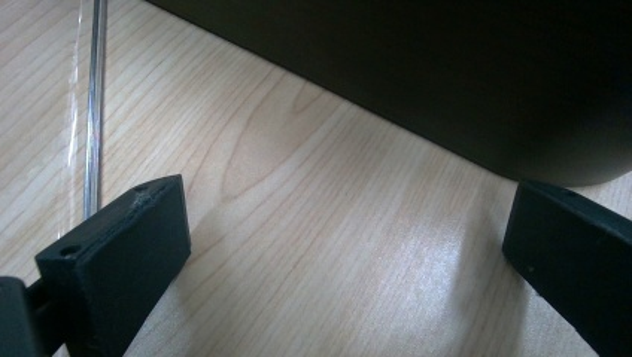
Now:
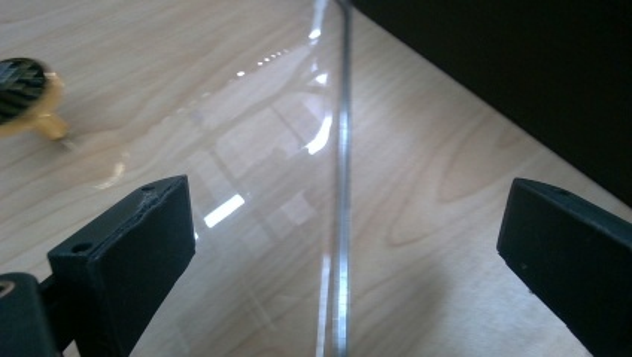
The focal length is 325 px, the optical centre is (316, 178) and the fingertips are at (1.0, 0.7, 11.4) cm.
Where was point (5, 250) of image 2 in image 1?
out of view
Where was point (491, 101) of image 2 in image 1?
[282, 64]
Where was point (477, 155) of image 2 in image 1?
[269, 128]
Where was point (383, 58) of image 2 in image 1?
[149, 39]
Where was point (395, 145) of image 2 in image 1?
[177, 129]
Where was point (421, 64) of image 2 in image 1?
[197, 37]
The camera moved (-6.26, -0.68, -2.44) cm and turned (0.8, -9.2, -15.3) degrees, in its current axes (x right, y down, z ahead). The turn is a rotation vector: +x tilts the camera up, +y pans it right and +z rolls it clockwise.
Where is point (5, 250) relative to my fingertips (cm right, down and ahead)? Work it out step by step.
Same point in image 1: out of view, so can't triangulate
Estimated depth ≈ 12.4 cm
Right of the camera = (x − centre x) × depth / focal length = (5 − 316) × 12.4 / 325 = -11.9 cm
Down from the camera = (y − centre y) × depth / focal length = (250 − 178) × 12.4 / 325 = 2.7 cm
Offset = (right, down, depth) − fingertips = (-11.9, 2.7, 12.4) − (1.0, 0.7, 11.4) = (-12.9, 2.0, 1.0) cm
Would the fingertips close on that exact spot? no
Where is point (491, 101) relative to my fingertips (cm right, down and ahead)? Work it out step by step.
Same point in image 1: (282, 64)
Lens distortion: small
With the camera's turn undone = (282, 64) rotated by (-0.8, 9.2, 15.3) degrees = (364, 71)
Shift in x = 364 − 491 = -127 px
Pixels from centre = 364 − 316 = 48 px
Depth = (focal length × move right − pixels from centre × move ahead) / shift = (325 × (-6.26) − 48 × (-2.44)) / (-127) = (-2034.5 − (-117.12)) / (-127) = -1917.38 / (-127) = 15.1 cm
Right of the camera = (x − centre x) × depth / focal length = (491 − 316) × 15.1 / 325 = 8.1 cm
Down from the camera = (y − centre y) × depth / focal length = (101 − 178) × 15.1 / 325 = -3.6 cm
Offset = (right, down, depth) − fingertips = (8.1, -3.6, 15.1) − (1.0, 0.7, 11.4) = (7.1, -4.3, 3.7) cm
Would the fingertips close on that exact spot? no
